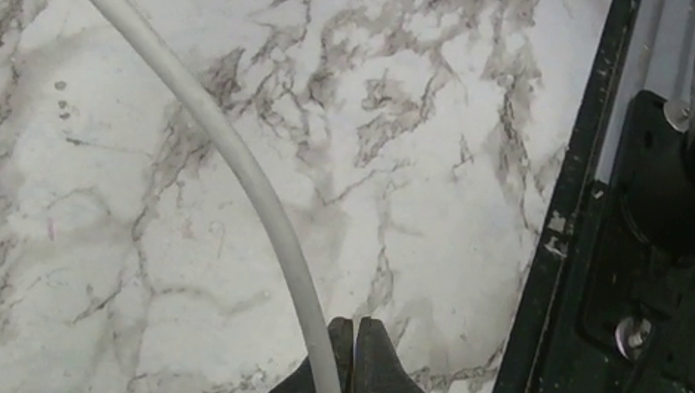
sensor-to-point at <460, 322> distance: 33.5 cm
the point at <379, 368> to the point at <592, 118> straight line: 37.2 cm
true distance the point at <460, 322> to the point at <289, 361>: 9.4 cm
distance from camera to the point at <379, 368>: 10.5 cm
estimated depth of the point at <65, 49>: 36.5 cm
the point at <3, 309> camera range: 29.2 cm
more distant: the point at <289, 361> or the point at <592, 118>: the point at <592, 118>
